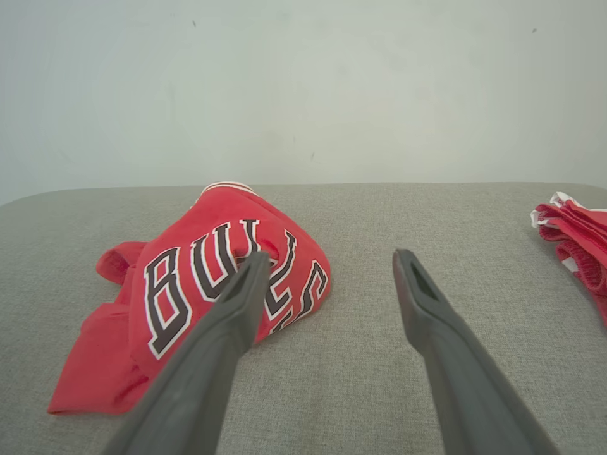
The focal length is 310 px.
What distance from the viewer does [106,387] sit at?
18.7 centimetres

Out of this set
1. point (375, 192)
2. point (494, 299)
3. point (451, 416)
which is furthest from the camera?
point (375, 192)

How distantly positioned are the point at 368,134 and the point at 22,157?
83.6 cm

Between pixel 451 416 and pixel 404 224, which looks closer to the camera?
pixel 451 416

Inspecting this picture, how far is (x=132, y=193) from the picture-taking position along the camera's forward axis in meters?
0.52

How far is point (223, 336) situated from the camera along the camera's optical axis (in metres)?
0.08

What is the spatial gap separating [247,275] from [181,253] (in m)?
0.12

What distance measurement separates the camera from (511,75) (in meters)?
0.48

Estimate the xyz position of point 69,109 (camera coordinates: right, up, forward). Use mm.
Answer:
(-497, 253, 721)

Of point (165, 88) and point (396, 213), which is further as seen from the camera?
point (165, 88)

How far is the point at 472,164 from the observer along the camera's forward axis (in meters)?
0.56

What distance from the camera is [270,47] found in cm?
56.6

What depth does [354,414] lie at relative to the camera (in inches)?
6.64

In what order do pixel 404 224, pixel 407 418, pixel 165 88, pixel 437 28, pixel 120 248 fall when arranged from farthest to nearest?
pixel 165 88 → pixel 437 28 → pixel 404 224 → pixel 120 248 → pixel 407 418

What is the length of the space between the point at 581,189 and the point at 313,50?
0.48 meters

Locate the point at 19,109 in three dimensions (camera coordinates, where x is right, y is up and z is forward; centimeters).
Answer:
(-63.4, 26.3, 75.4)

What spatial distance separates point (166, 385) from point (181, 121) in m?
0.69

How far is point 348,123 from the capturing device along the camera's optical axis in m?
0.59

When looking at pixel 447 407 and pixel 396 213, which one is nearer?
pixel 447 407

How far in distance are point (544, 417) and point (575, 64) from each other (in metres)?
0.57

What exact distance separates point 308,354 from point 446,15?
0.55 meters

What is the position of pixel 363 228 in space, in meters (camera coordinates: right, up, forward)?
(0.065, 0.000, 0.328)

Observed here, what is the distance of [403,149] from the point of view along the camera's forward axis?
58.2 cm
